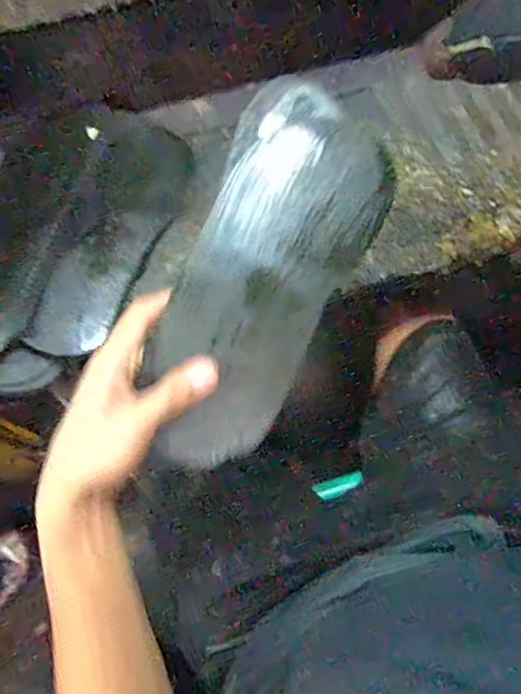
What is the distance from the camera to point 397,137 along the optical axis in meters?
0.579

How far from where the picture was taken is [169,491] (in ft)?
1.220

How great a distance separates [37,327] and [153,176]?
0.202m

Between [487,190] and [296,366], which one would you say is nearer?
[296,366]

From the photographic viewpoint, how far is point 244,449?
0.375 meters

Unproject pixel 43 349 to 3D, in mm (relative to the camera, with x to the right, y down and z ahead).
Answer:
(-194, 2, 471)

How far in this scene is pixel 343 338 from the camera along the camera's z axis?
386 millimetres

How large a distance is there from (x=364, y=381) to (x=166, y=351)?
0.147 metres

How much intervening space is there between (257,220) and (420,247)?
0.240m

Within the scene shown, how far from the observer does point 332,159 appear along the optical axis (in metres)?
0.380

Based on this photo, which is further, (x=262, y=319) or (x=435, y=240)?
(x=435, y=240)

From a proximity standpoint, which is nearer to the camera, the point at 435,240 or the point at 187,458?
the point at 187,458

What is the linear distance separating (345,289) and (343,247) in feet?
0.100

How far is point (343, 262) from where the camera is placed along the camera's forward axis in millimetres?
382

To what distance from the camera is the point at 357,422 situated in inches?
15.22

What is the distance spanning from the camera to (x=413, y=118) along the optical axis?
0.588 metres

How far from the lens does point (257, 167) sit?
368 mm

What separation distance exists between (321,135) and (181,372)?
0.198 metres

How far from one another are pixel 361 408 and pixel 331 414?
0.078ft

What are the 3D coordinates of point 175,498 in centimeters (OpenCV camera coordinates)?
(-6.0, 10.8, 37.4)

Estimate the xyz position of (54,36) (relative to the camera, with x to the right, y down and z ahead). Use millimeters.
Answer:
(-175, -264, 445)
